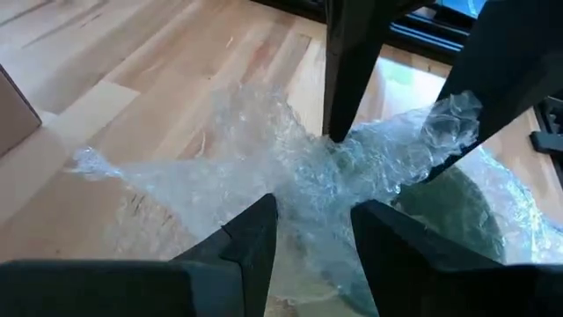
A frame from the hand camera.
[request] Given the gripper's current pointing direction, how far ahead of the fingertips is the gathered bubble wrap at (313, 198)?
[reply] 1 centimetre
